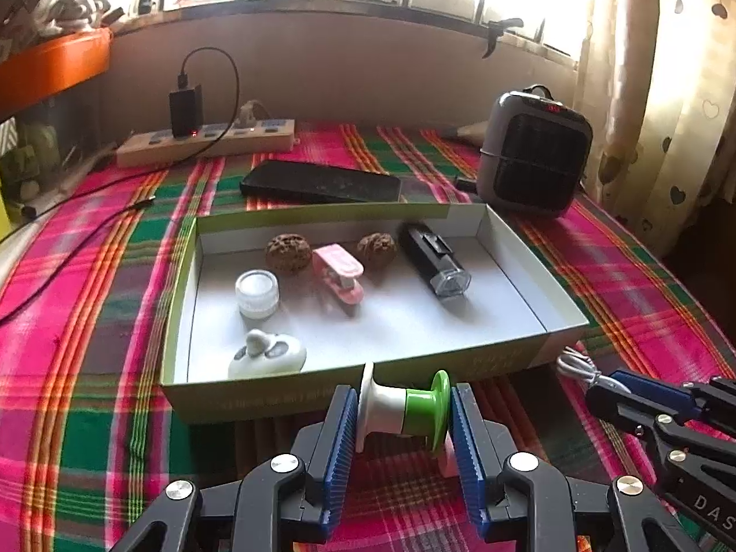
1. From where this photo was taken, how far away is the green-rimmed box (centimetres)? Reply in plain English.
The green-rimmed box sits 24.8 cm from the camera.
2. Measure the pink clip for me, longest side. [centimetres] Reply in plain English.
Taking its longest dimension, the pink clip measures about 4.4 cm.
